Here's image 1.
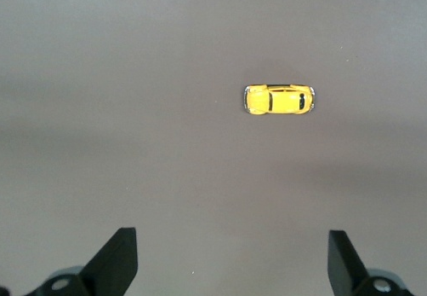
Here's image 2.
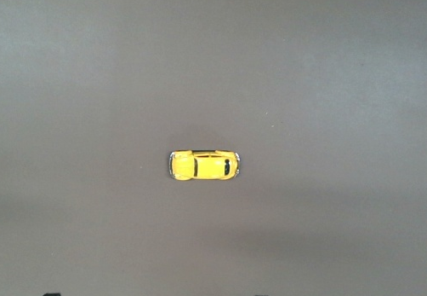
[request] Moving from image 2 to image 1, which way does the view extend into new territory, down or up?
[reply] down
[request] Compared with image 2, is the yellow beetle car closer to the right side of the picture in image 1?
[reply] yes
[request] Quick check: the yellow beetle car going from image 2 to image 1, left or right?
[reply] right
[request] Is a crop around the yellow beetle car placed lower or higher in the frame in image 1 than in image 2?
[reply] higher
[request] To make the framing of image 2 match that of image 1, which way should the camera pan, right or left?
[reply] left
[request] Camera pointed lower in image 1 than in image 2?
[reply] yes
